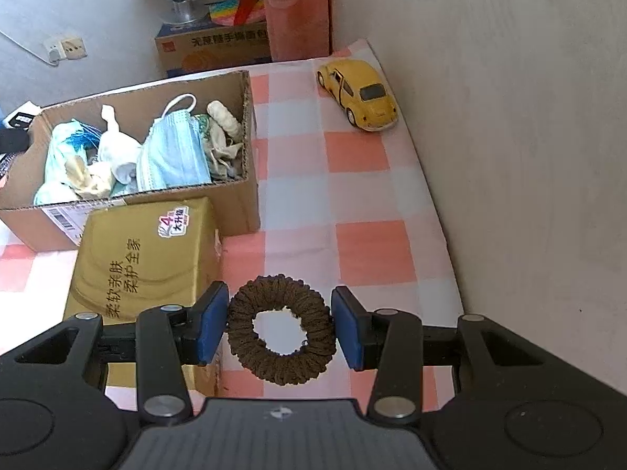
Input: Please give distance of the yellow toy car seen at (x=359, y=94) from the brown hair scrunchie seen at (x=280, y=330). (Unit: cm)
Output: approx 23.1 cm
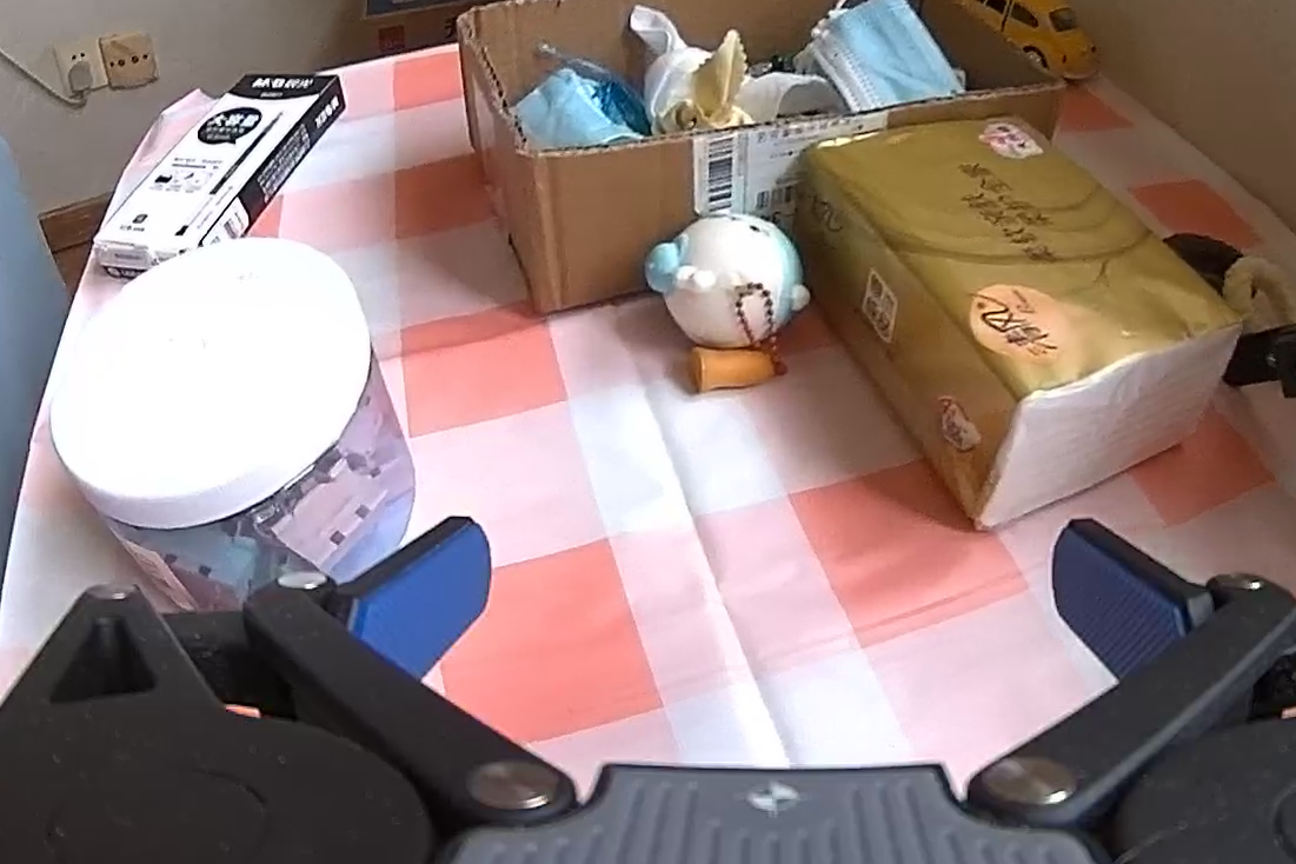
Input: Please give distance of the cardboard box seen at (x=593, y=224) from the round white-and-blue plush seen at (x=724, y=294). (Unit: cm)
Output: approx 5.4 cm
